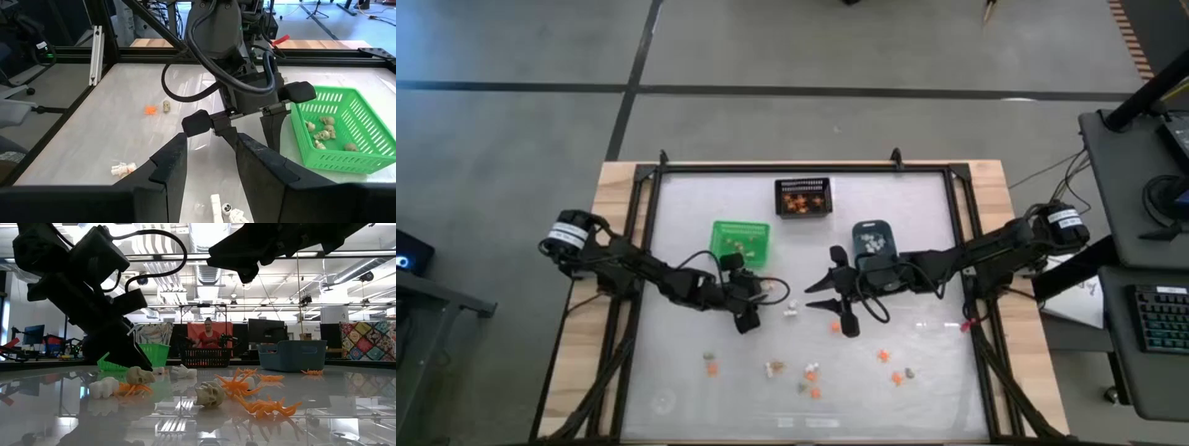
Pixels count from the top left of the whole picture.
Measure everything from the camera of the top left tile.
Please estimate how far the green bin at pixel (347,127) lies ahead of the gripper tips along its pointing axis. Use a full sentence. Along the tool axis, the green bin at pixel (347,127) sits beyond the tool tip by 8.4 inches.
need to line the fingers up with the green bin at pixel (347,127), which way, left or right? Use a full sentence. Relative to the end effector, the green bin at pixel (347,127) falls on the right.
